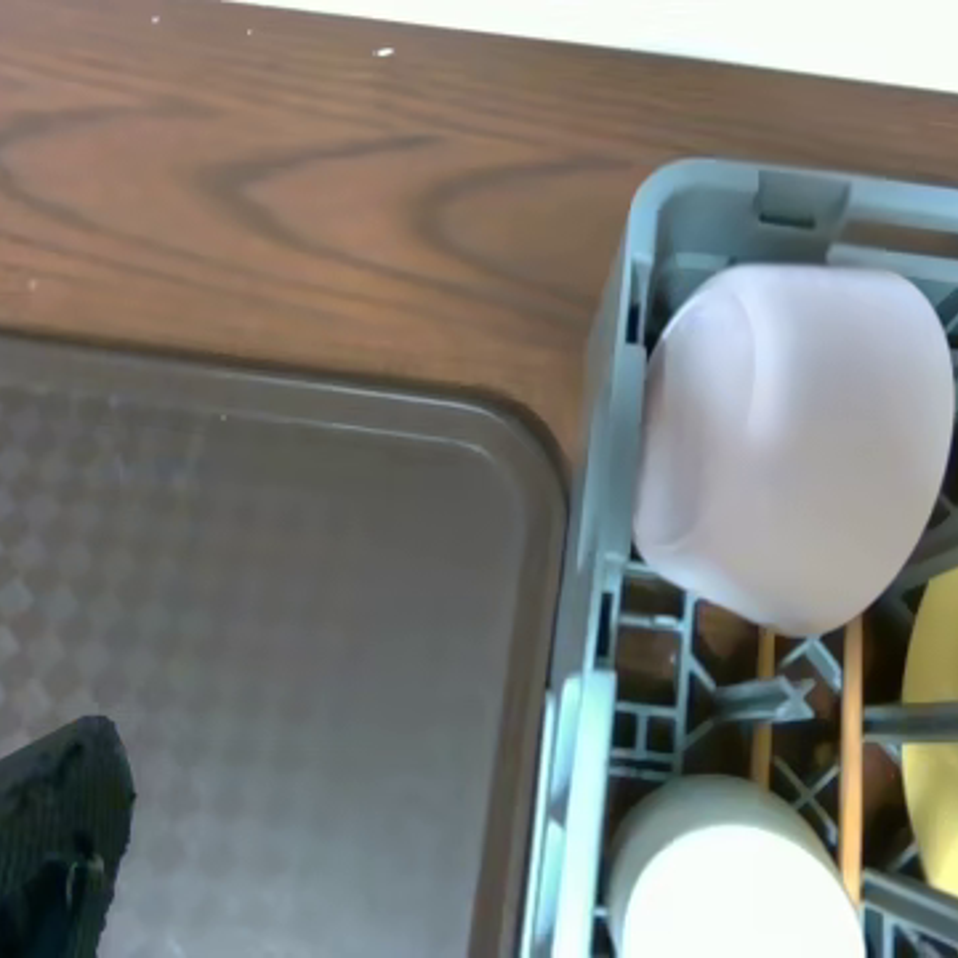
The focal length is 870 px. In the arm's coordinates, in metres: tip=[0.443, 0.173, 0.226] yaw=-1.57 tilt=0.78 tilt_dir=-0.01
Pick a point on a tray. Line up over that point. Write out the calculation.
Tray: pixel (216, 554)
Where the gripper would land: (528, 789)
Offset right in the image ≈ -0.122 m
Offset up in the image ≈ 0.084 m
Image right, in the arm's axes = (cos(yaw), sin(yaw)) = (cos(-1.57), sin(-1.57)) = (0.001, -1.000)
Image up, in the arm's axes = (-sin(yaw), cos(yaw)) = (1.000, 0.001)
Move = offset right × image right + offset up × image up = -0.122 × (0.001, -1.000) + 0.084 × (1.000, 0.001) = (0.084, 0.122) m
Target = tip + move = (0.443, 0.173) + (0.084, 0.122) = (0.527, 0.295) m
Length of the move = √(0.084² + 0.122²) = 0.148 m
Lined up before the move (within 0.02 m)? 0.148 ≥ 0.02, so no
